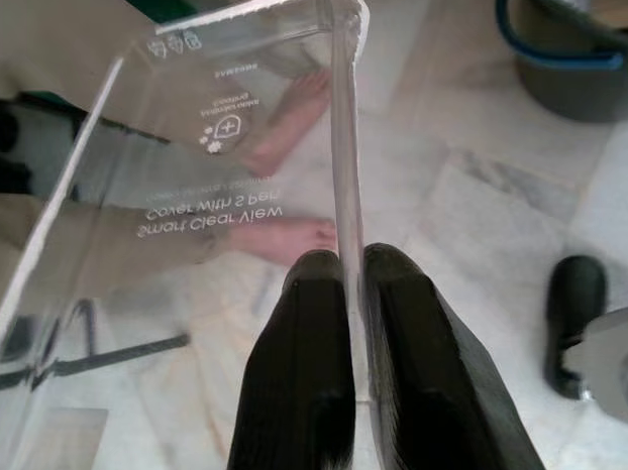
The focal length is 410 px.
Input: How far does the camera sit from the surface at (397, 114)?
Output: Roughly 714 mm.
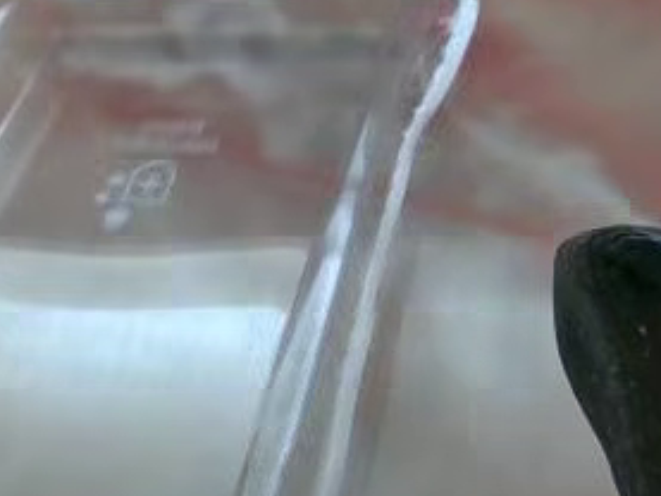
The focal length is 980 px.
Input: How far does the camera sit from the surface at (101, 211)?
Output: Roughly 193 mm.
